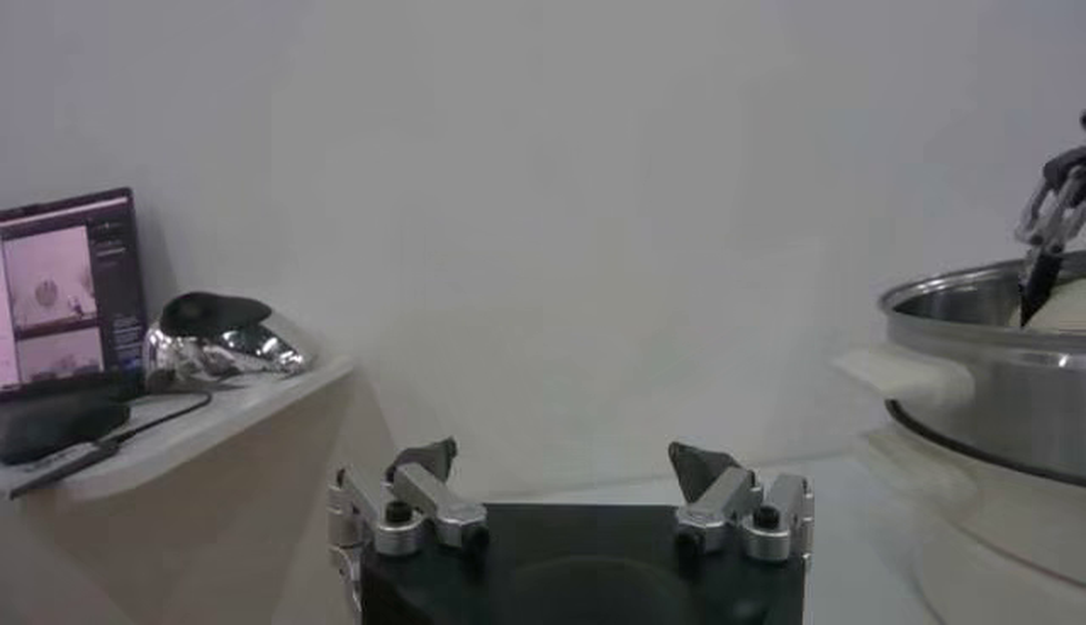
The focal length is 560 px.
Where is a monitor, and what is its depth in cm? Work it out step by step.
Location: (73, 315)
Opposite edges: (55, 203), (76, 383)
Span in the image = √((76 − 55)² + (383 − 203)²) = 181 px
Physical span ≈ 25.5 cm
Distance = focal length × physical span / span in the image = 560 × 25.5 / 181 = 78.9 cm
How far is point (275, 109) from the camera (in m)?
0.729
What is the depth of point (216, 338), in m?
0.690
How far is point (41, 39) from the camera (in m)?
0.772
